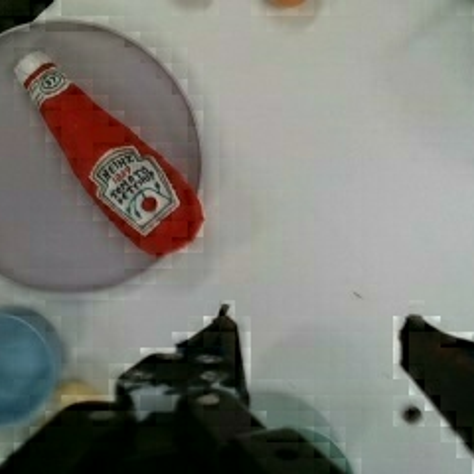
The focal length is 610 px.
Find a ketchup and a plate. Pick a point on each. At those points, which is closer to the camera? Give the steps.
Ketchup: pixel (117, 172), depth ~ 49.5 cm
Plate: pixel (4, 178), depth ~ 55.3 cm
Comparison: 49.5 < 55.3
Closer to the camera: ketchup
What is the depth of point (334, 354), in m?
0.568
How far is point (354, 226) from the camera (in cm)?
57.6
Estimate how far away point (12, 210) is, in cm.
55.4
